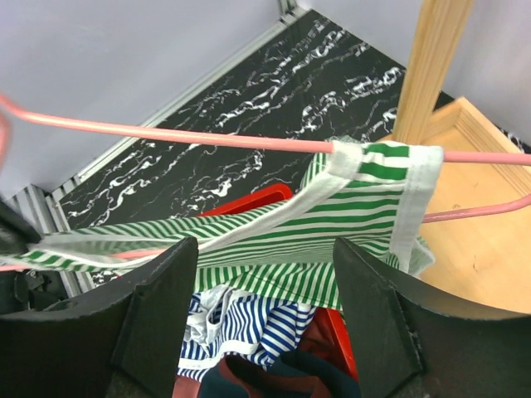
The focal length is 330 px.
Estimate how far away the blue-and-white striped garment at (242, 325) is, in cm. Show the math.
Actual size: about 7.0 cm
Opposite edges: (238, 298), (249, 360)
Apparent size = sqrt((249 - 238)^2 + (360 - 298)^2) = 63 px
Depth = focal length * actual size / apparent size = 330 * 7.0 / 63 = 36.7 cm
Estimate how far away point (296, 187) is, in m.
0.566
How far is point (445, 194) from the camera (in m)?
0.495
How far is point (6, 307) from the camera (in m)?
0.458
